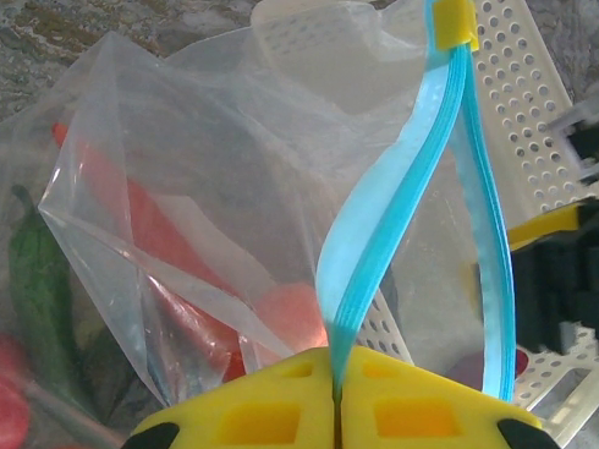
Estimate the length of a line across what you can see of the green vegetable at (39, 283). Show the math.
True size ~ 12.0 cm
Edge pixels: (23, 187), (60, 398)
Apparent size = sqrt((60 - 23)**2 + (398 - 187)**2) = 214 px
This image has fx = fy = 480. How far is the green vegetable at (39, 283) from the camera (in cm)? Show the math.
Depth = focal length * true size / apparent size = 480 * 12.0 / 214 = 26.9 cm
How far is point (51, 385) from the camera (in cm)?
26.0
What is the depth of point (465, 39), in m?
0.108
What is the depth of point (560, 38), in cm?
55.8
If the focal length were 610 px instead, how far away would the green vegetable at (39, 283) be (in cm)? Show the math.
Depth = focal length * true size / apparent size = 610 * 12.0 / 214 = 34.2 cm
